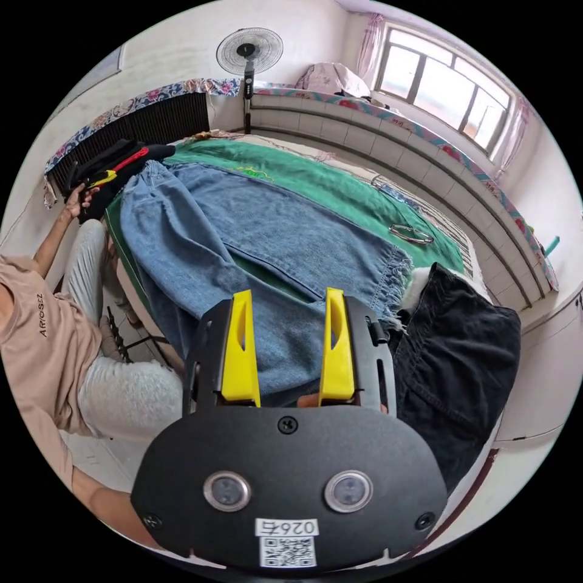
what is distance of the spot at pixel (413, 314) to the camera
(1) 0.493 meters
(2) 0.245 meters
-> 2
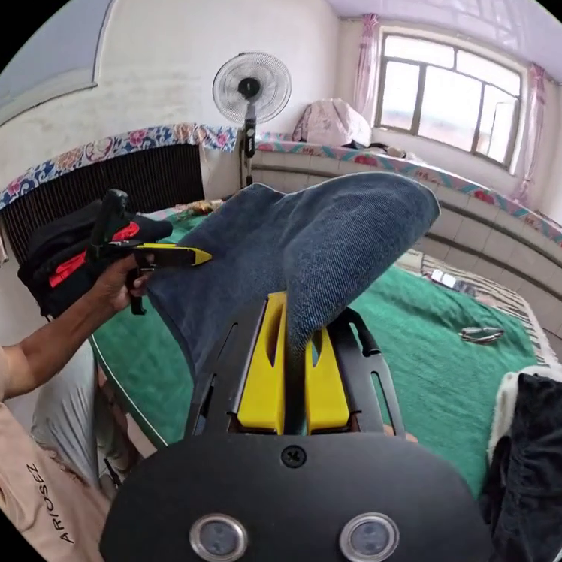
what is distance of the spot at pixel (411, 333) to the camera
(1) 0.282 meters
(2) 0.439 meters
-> 2
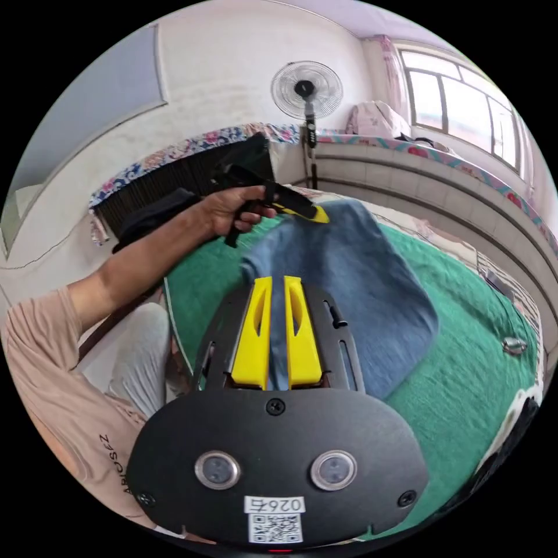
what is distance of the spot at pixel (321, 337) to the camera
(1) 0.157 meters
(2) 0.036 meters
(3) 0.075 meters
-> 3
